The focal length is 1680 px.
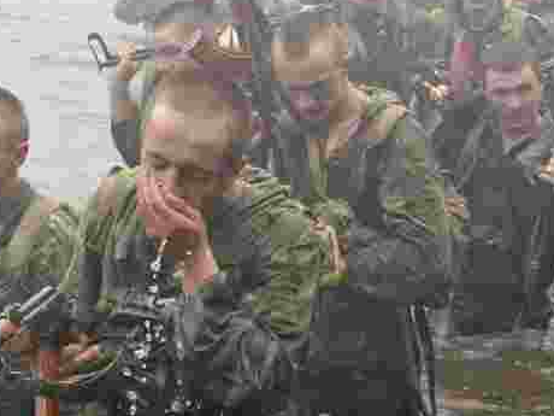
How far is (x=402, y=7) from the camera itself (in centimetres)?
1408

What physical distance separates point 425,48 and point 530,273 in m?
4.42

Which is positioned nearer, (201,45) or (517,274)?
(201,45)

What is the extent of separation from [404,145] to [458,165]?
9.01 feet

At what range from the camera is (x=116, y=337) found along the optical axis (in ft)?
16.2

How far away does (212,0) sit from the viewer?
24.6 ft

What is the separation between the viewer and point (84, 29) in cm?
3364

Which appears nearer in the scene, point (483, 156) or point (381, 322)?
point (381, 322)

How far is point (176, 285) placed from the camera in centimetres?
498

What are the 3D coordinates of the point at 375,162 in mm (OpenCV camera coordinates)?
(418, -194, 7173)

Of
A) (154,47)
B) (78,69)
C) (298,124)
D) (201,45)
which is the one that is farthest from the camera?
(78,69)

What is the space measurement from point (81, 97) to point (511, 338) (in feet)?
49.1

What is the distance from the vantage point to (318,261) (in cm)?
508

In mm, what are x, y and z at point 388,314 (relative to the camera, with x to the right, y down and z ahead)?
(501, 476, 7546)

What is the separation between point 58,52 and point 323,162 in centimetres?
2258

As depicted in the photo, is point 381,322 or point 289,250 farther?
point 381,322

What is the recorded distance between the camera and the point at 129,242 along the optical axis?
200 inches

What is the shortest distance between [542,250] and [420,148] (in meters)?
2.65

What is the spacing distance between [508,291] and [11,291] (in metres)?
4.04

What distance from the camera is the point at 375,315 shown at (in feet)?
24.8

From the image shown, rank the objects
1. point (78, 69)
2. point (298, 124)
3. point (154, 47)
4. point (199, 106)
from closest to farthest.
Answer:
point (199, 106), point (298, 124), point (154, 47), point (78, 69)

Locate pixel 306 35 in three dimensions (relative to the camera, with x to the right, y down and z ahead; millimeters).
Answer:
(124, -726, 7122)

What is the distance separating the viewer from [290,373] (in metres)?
4.81
